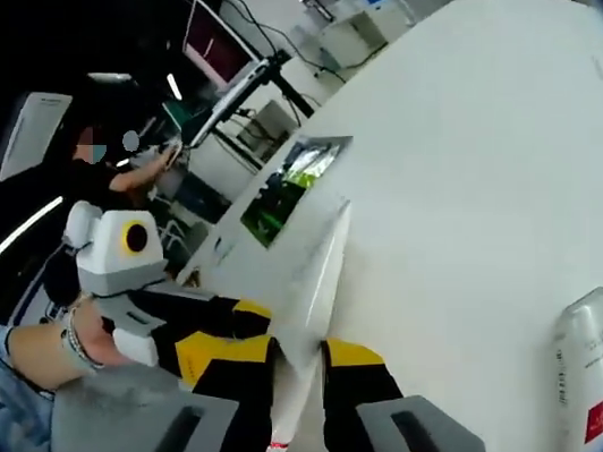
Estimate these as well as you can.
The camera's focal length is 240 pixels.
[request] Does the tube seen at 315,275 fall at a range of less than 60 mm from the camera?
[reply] nope
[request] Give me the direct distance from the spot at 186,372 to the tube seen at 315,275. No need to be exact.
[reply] 91 mm
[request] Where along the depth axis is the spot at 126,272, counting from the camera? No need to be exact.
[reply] 144 mm
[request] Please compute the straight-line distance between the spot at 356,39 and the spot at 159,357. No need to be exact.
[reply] 3619 mm
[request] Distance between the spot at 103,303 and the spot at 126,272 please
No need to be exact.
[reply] 32 mm
